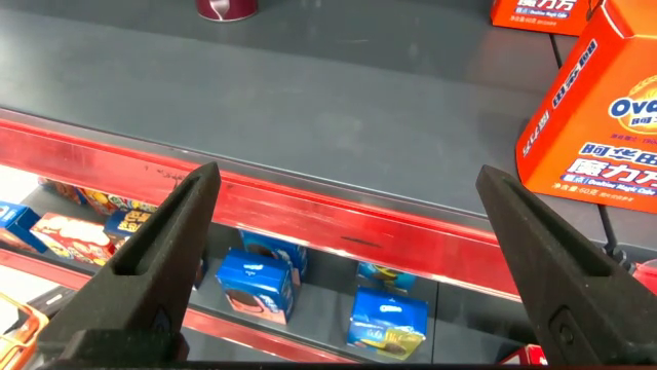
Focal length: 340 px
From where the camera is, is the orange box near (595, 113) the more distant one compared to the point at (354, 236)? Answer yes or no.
no

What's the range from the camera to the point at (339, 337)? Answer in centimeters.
47.3 cm

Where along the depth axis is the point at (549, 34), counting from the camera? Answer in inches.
11.9 in

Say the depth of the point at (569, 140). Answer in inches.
6.1 in

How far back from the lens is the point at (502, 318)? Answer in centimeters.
49.4 cm

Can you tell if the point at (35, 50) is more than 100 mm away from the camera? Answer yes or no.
yes

